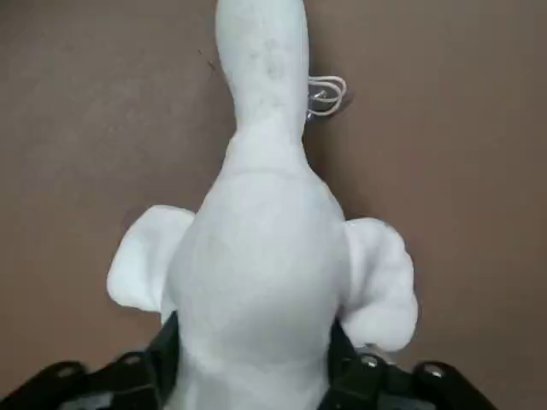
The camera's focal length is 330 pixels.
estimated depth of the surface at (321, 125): 20 cm
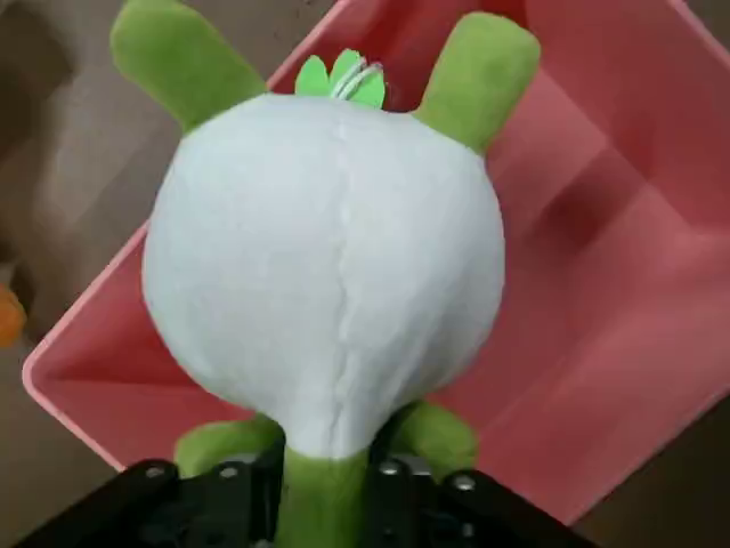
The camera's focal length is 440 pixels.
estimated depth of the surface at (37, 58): 29 cm
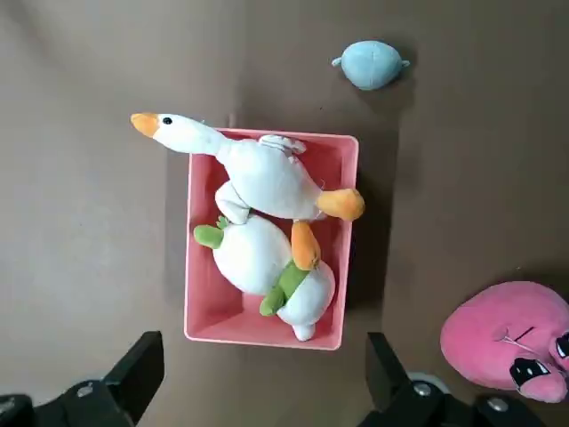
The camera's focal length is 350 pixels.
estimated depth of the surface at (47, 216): 62 cm
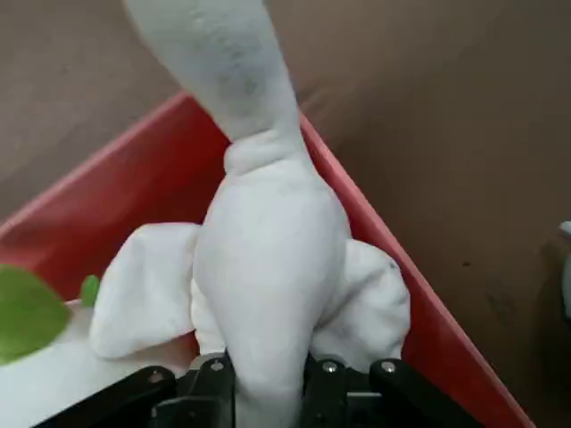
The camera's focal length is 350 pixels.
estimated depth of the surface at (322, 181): 15 cm
